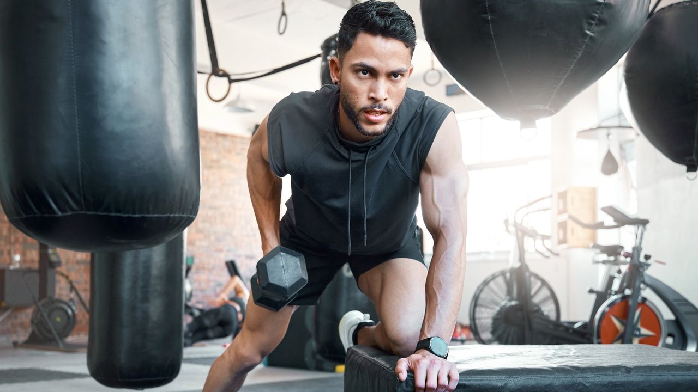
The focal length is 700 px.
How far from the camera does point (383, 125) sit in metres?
1.56

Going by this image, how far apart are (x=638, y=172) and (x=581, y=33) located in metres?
4.39

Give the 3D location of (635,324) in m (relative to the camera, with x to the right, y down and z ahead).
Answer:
(1.79, 0.80, 4.36)

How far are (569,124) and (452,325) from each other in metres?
6.69

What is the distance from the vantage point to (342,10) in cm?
645

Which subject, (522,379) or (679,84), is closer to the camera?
(522,379)

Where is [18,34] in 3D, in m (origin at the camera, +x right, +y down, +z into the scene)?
(-0.77, -0.38, 1.64)

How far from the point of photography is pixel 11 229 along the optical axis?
7965 millimetres

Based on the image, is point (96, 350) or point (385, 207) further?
point (96, 350)

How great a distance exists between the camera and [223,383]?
2.05 m

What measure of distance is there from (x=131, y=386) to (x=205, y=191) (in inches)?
291

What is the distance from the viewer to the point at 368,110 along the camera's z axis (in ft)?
5.07

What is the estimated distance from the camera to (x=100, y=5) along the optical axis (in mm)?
1602

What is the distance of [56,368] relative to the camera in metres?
4.81

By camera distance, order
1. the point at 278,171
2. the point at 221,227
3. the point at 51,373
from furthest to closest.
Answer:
the point at 221,227 > the point at 51,373 > the point at 278,171

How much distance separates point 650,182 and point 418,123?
4219 millimetres

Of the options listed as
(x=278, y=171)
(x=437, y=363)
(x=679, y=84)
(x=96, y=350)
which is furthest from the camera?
(x=96, y=350)

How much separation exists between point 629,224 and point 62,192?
376cm

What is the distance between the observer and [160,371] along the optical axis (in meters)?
2.74

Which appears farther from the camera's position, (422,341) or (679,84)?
(679,84)

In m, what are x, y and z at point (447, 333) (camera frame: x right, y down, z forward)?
(0.22, 0.31, 1.56)

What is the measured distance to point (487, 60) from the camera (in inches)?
63.1

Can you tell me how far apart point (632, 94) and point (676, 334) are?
2518mm
